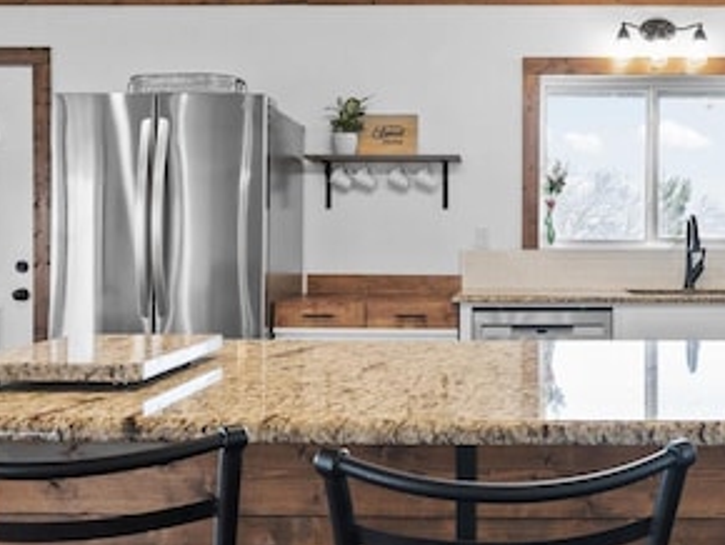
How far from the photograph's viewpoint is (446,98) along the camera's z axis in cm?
488

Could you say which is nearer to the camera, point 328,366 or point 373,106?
point 328,366

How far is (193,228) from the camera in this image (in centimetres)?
427

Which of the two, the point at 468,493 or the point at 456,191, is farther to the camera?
the point at 456,191

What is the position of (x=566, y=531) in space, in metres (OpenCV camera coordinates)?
(0.34, 0.43, 1.58)

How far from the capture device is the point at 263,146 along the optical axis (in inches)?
167

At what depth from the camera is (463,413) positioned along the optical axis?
143 centimetres

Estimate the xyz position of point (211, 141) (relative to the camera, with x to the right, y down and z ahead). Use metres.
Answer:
(-0.63, -0.57, 4.22)

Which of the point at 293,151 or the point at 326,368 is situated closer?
the point at 326,368

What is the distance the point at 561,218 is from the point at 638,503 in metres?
3.43

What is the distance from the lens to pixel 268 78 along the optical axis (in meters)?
5.00

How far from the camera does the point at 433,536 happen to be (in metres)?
1.64

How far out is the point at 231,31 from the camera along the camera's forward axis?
5.03 metres

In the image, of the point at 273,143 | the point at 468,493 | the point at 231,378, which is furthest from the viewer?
the point at 273,143

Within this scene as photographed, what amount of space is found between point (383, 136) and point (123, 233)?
1.36 meters

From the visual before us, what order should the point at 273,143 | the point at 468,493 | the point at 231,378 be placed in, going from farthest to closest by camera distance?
the point at 273,143, the point at 231,378, the point at 468,493

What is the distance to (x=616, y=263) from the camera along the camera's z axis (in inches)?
185

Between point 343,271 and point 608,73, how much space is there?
1.69 meters

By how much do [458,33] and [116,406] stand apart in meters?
3.68

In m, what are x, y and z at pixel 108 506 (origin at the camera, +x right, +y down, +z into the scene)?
(-0.43, 0.40, 1.75)

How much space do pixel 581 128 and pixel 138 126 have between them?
2173 mm

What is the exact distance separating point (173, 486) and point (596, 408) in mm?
748

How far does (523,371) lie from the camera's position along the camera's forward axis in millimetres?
1866
